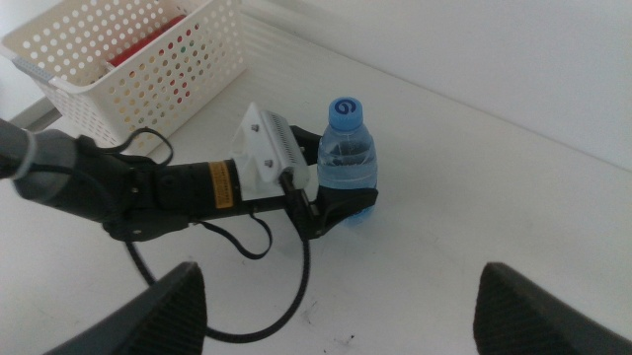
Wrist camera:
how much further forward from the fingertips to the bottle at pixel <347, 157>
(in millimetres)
314
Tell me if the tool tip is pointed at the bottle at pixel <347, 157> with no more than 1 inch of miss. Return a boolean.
False
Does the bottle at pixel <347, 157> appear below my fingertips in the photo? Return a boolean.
False
